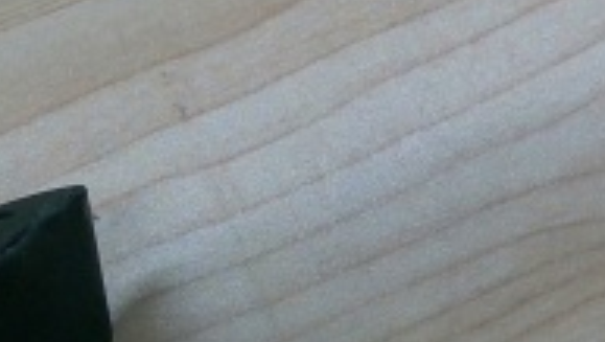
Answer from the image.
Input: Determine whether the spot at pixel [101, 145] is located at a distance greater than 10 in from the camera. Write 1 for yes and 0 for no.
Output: 0
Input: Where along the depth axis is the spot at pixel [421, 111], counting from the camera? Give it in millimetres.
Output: 111 mm.
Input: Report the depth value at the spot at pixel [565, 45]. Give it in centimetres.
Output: 11.4 cm.
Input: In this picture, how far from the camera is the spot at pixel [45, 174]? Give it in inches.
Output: 4.5 in.
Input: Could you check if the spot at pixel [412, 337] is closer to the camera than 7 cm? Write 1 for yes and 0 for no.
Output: 0
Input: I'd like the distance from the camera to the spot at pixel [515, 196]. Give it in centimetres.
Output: 10.3 cm.
